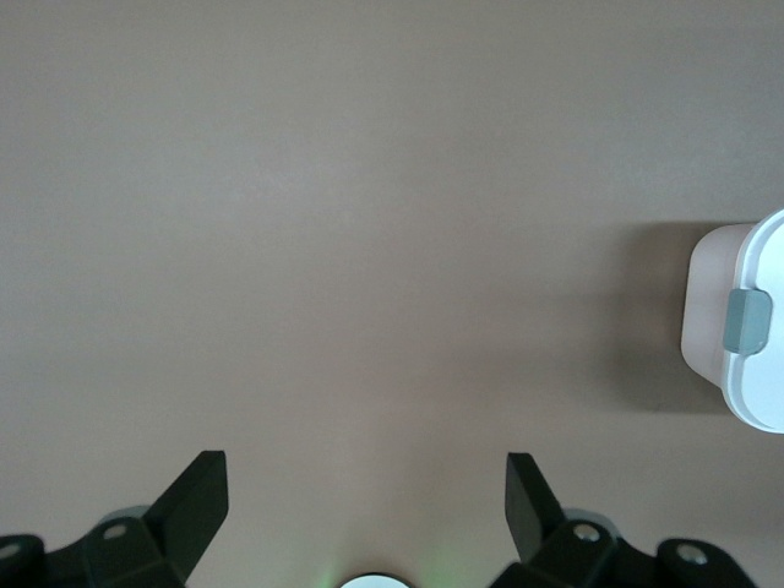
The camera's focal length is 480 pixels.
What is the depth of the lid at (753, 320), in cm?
50.2
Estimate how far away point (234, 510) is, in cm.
69.8
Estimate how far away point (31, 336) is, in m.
0.669
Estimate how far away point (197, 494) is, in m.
0.129
